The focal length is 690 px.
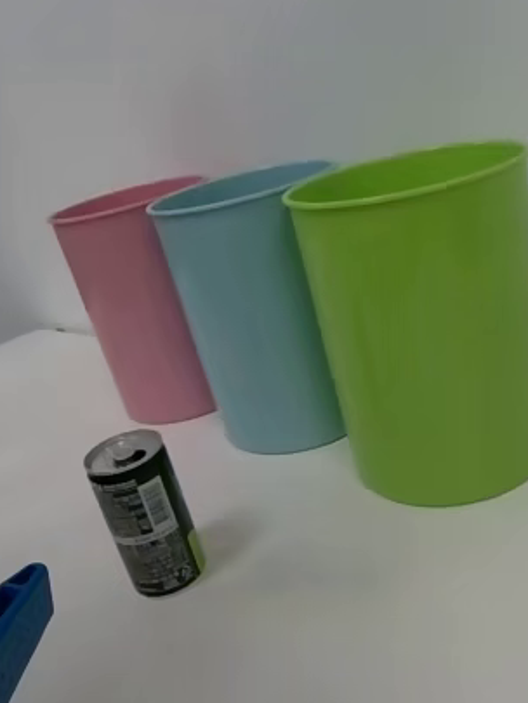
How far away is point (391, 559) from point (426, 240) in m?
0.205

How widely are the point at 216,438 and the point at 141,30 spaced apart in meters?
0.422

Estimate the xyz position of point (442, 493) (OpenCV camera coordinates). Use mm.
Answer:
(124, 99, 466)

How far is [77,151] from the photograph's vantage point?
0.887 meters

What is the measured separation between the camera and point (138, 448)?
1.461 ft

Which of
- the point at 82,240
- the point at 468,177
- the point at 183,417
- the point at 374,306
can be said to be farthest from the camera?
the point at 183,417

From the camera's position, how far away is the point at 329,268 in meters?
0.432

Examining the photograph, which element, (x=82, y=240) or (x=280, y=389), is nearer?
(x=280, y=389)

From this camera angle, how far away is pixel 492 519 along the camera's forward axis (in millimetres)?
445

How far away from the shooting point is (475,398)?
17.17 inches

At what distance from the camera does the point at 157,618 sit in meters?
0.439

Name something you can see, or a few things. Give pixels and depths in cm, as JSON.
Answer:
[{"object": "can", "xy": [146, 512], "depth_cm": 43.3}]

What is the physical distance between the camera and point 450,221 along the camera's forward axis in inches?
15.29

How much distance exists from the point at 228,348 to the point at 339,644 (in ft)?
0.860

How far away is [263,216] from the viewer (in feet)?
1.672

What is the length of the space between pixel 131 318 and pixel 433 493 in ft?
1.107

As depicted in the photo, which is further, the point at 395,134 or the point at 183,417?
the point at 183,417

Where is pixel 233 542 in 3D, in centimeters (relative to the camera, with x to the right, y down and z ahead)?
(-2.2, 13.9, 49.5)
